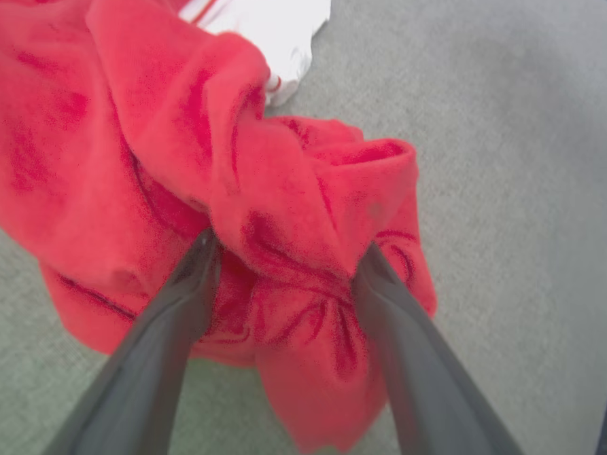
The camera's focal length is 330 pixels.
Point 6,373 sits 10.1 cm from the camera.
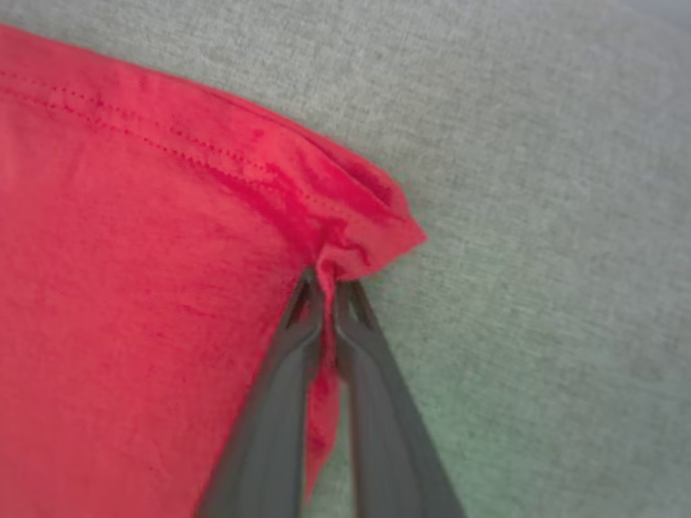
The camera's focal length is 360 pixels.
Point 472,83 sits 9.9 cm from the camera.
